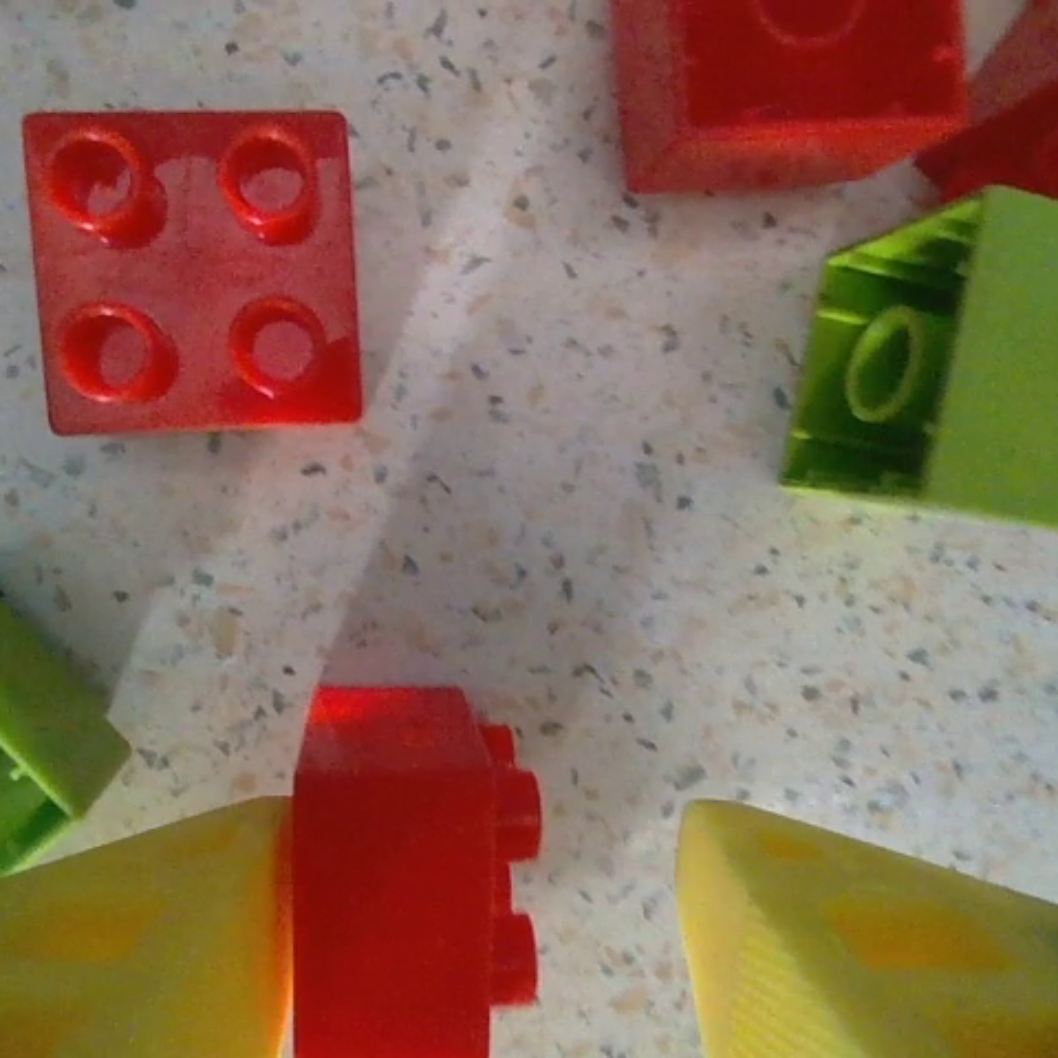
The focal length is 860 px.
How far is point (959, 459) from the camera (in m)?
0.084
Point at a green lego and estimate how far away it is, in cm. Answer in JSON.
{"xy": [977, 331], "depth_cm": 8.3}
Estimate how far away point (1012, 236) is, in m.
0.083
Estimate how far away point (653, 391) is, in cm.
11.2
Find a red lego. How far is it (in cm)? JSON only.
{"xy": [188, 232], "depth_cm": 8.3}
